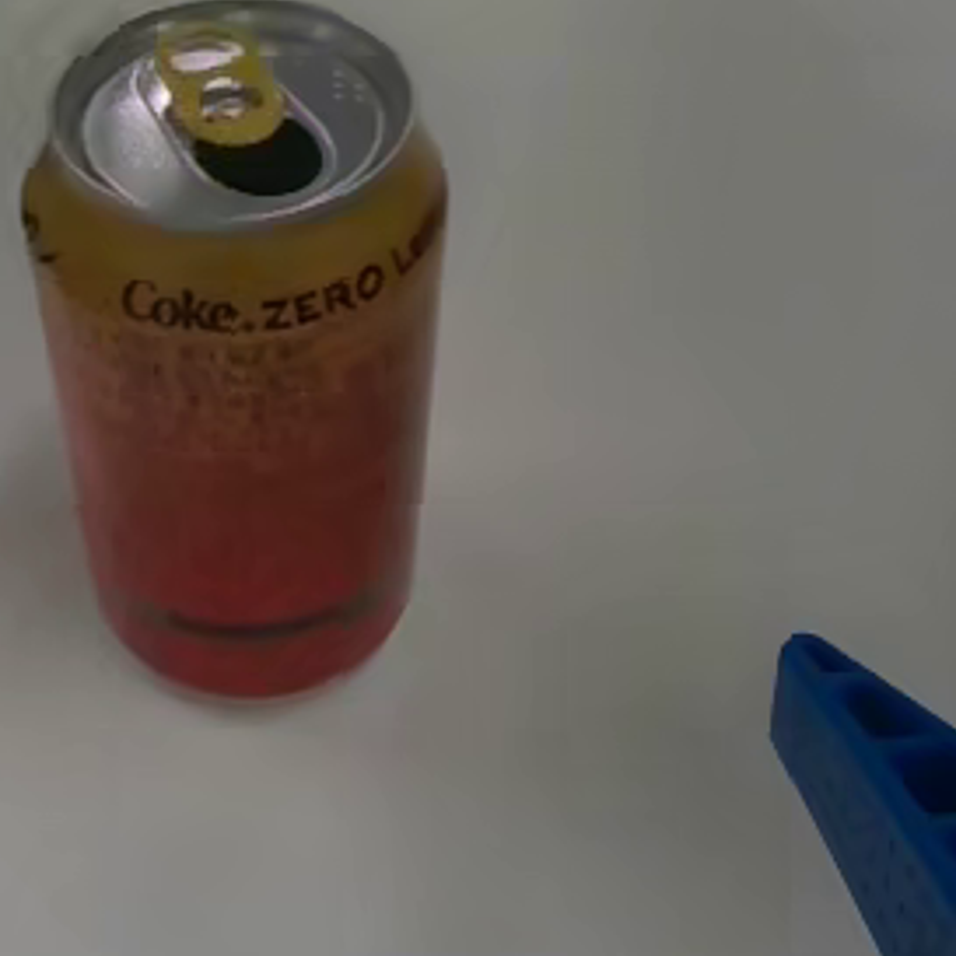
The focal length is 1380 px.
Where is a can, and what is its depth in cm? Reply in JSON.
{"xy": [236, 267], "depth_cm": 19.2}
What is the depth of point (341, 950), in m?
0.238
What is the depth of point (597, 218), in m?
0.372
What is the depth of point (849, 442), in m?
0.316
